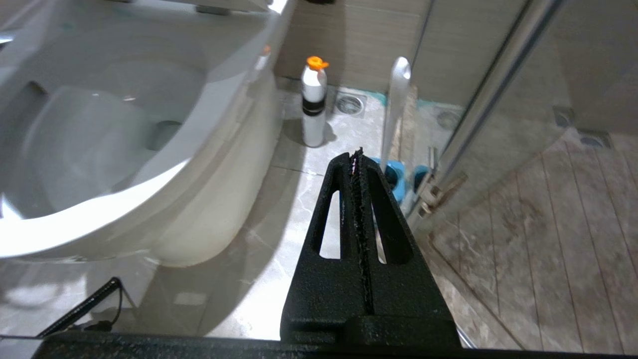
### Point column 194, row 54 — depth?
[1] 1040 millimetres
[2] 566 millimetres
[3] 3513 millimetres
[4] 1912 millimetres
[2] 566 millimetres

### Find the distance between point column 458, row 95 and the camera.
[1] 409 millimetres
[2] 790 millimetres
[1] 409 millimetres

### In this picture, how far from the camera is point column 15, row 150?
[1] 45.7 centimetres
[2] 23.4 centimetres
[1] 45.7 centimetres

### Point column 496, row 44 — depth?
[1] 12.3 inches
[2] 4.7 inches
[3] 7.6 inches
[1] 12.3 inches

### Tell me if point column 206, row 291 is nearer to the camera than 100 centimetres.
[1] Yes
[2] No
[1] Yes

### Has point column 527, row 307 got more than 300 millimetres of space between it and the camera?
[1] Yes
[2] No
[1] Yes

